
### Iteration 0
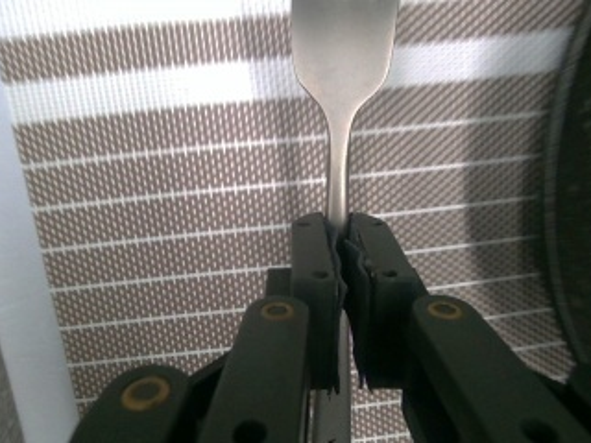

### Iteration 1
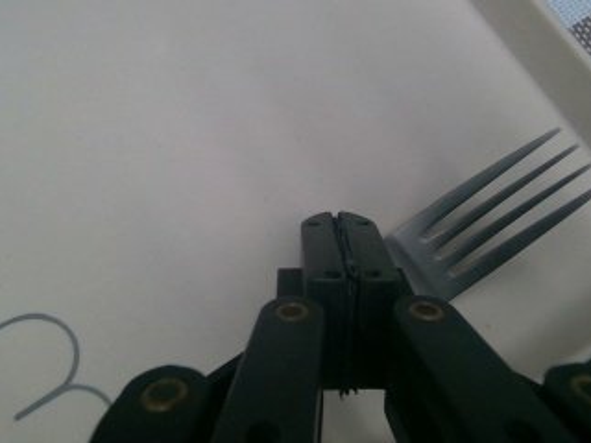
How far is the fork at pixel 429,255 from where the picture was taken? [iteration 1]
Roughly 9 centimeters from the viewpoint.
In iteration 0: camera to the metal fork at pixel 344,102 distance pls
Estimated at 9 centimeters.
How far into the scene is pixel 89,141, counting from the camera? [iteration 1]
Roughly 12 centimeters from the viewpoint.
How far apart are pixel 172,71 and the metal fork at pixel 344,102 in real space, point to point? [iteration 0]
About 6 centimeters, straight-line.
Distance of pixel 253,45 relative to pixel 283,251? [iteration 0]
Straight line: 6 centimeters.
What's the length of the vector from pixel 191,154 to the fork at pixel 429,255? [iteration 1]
The distance is about 7 centimeters.
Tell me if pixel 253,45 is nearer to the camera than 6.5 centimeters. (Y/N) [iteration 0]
N
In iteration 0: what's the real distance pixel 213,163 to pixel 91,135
They're about 4 centimeters apart.
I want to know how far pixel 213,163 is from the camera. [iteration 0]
The depth is 12 centimeters.
